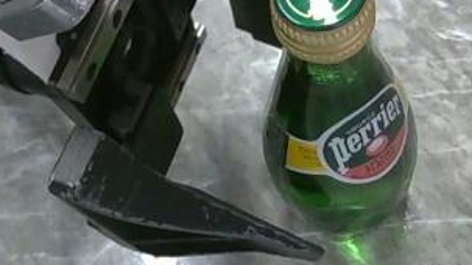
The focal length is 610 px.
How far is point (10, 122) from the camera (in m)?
0.371
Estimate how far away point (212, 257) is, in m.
0.338
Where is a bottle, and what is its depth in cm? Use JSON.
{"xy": [340, 144], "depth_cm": 21.4}
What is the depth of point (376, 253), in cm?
33.0
